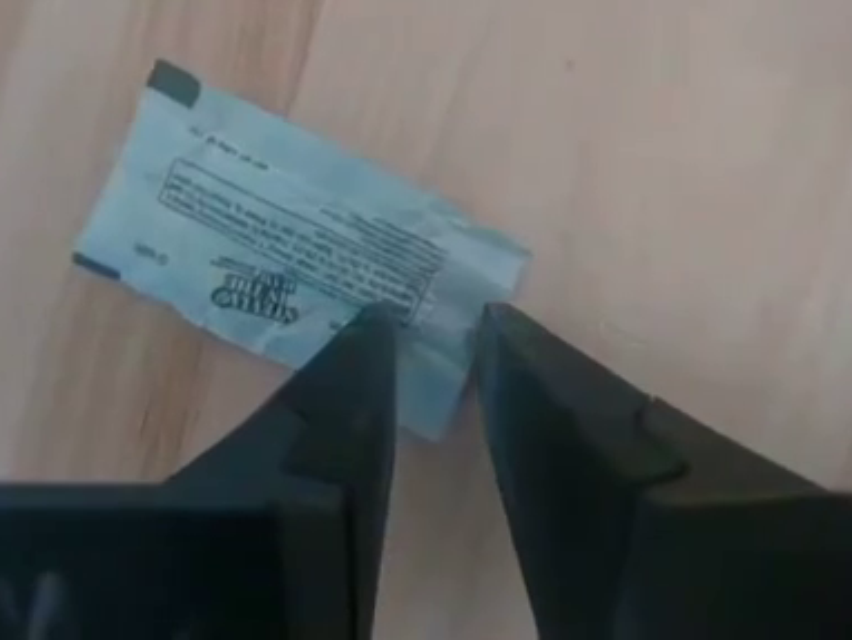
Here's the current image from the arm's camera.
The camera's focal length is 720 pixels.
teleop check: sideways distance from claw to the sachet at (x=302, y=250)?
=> 1.8 centimeters to the left
